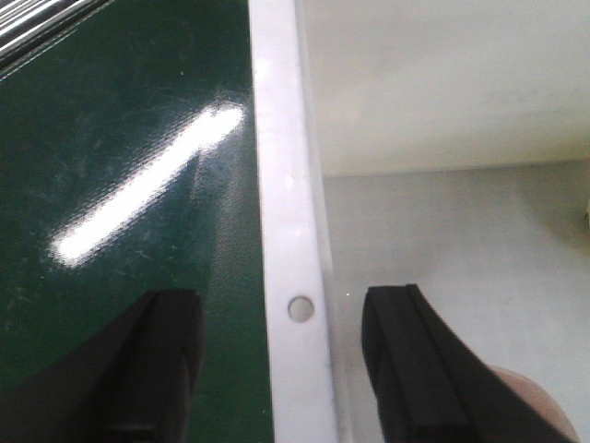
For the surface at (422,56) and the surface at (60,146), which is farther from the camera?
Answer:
the surface at (60,146)
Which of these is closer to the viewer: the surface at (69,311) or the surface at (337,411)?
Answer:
the surface at (337,411)
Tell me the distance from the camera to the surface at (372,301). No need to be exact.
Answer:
10 centimetres
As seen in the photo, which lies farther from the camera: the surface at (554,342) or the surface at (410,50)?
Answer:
the surface at (554,342)
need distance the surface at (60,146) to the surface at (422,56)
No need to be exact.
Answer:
29 centimetres
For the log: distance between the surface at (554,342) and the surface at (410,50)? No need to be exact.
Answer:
23 centimetres
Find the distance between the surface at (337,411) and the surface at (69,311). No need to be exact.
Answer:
28 centimetres
